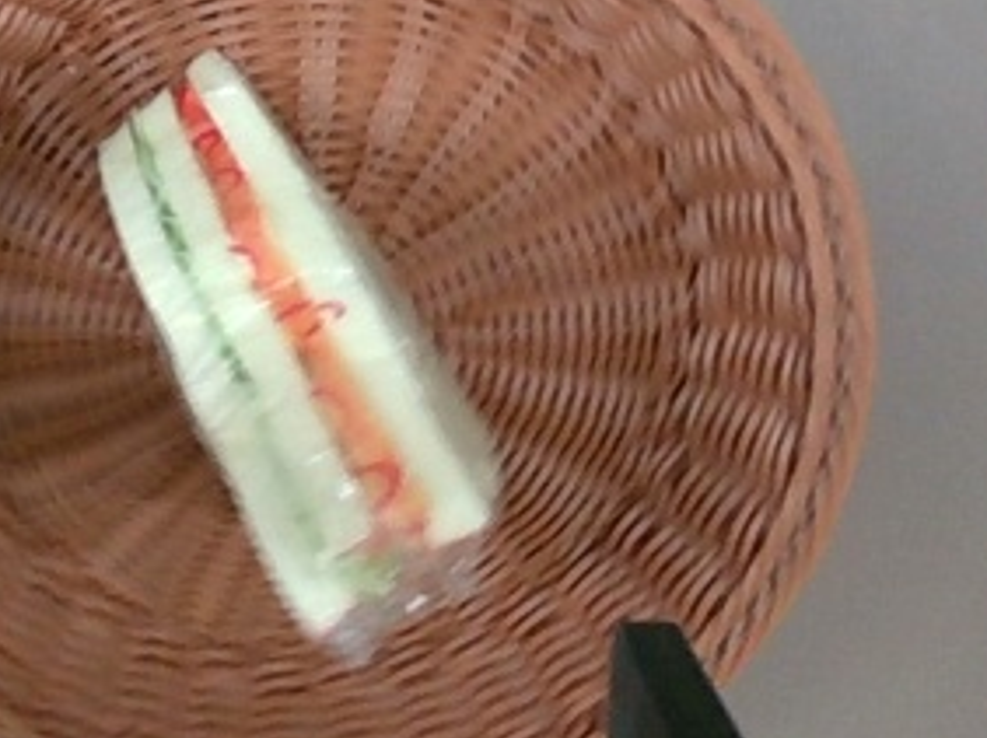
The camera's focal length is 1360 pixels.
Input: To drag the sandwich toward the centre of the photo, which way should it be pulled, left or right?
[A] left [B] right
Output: B
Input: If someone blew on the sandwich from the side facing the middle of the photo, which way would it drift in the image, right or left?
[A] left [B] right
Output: A
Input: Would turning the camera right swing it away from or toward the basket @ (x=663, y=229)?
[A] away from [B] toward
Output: B
